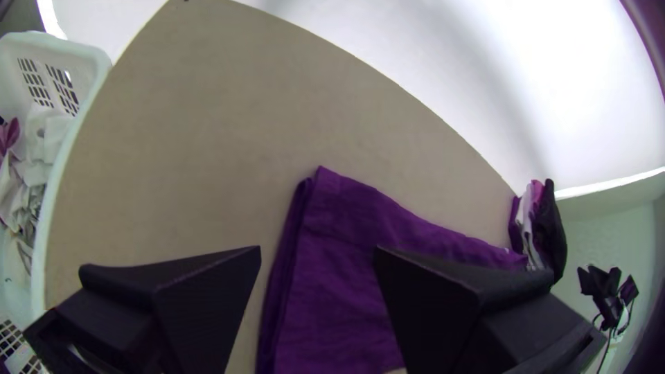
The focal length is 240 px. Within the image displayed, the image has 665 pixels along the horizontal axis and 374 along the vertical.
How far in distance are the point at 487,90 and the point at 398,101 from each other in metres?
0.244

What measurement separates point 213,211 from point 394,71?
1.261ft

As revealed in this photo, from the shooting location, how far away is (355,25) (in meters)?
0.311

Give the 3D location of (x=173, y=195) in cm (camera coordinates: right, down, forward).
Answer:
(-11.5, 0.3, 16.9)

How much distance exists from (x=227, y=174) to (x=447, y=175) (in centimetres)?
34.0

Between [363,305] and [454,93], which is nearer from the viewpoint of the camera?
[363,305]

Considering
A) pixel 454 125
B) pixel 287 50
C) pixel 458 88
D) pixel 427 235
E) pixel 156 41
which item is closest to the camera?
pixel 156 41

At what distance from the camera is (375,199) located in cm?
23.7

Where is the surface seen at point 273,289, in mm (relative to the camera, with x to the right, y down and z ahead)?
(-37, 85, 192)

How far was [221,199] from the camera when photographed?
188 mm

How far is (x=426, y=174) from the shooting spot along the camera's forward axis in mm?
326

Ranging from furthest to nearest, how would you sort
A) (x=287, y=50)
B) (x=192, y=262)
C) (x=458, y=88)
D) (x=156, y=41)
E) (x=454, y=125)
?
(x=454, y=125), (x=458, y=88), (x=287, y=50), (x=156, y=41), (x=192, y=262)

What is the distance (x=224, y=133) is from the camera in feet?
0.646

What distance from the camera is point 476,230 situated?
1.281 feet

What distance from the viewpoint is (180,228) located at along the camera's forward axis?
16.7 centimetres

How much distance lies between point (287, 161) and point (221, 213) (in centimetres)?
7.9

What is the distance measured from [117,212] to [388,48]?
43.4cm

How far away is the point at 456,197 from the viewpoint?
1.190 feet

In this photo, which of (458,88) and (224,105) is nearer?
(224,105)

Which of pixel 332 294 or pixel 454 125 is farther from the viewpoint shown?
pixel 454 125

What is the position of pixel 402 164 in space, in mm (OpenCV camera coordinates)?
(114, -36, 301)

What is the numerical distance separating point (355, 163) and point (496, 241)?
0.459 metres

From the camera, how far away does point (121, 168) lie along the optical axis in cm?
14.8
